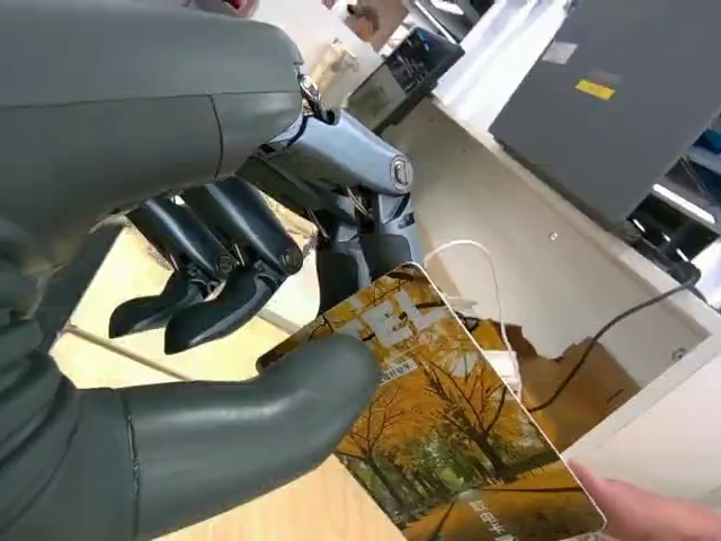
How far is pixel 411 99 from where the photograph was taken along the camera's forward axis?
1.176m

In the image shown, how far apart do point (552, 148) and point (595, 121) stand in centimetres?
6.8

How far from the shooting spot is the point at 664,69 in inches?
20.51

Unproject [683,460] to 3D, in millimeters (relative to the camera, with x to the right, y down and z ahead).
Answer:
(299, 176, 446)

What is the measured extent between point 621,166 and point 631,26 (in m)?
0.198

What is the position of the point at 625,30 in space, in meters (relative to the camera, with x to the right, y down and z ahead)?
(0.326, -0.295, 0.595)

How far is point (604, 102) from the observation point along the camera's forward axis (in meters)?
0.587

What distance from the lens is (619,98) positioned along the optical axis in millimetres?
569

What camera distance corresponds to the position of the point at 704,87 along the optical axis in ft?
1.532

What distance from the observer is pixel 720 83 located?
1.488 feet

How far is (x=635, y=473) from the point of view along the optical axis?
44.6 cm

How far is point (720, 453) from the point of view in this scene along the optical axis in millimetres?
448

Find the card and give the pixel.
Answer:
(445, 423)

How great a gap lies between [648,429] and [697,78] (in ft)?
1.131

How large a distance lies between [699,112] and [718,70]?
4.2 centimetres
